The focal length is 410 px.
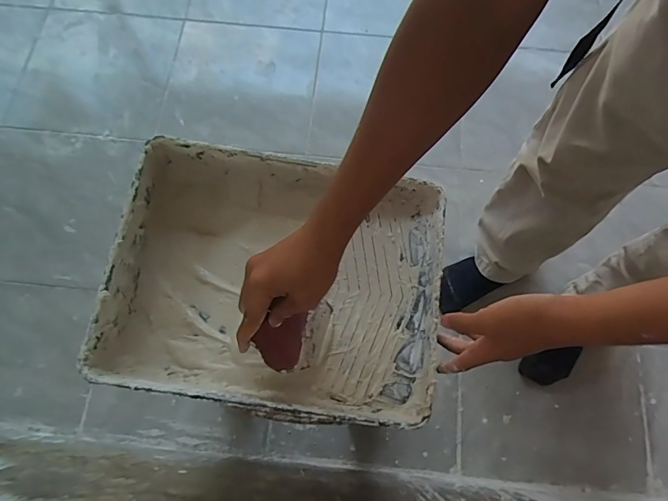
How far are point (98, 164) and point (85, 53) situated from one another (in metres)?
0.346

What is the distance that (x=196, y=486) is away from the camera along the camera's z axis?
0.603 m

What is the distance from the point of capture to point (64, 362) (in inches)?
35.01

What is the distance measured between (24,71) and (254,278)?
115.3 cm

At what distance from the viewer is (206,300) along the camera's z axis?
0.491 metres

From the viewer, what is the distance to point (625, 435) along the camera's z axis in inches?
34.35

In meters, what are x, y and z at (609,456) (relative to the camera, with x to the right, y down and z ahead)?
(0.573, 0.428, 0.860)

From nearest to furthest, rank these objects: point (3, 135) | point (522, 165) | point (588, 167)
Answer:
point (588, 167) → point (522, 165) → point (3, 135)

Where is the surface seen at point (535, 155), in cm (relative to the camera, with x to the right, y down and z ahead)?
(32.7, -15.4, 67.1)

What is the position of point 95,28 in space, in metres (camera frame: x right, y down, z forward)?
(-0.654, -0.609, 1.132)

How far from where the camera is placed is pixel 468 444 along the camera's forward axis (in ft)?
2.846

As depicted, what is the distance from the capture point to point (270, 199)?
51.3 centimetres

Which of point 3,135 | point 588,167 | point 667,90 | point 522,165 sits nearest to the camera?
point 667,90

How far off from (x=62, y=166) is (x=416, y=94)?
101.6 cm

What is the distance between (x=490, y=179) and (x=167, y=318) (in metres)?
0.841

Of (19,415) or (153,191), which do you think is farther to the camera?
(19,415)

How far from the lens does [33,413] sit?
0.854 m

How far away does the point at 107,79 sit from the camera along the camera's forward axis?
1126 millimetres

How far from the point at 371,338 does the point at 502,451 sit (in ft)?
1.959

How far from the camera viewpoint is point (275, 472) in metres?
0.738

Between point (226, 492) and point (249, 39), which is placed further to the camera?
point (249, 39)

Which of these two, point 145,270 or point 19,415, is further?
point 19,415

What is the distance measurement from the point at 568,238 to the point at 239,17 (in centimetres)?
102.1
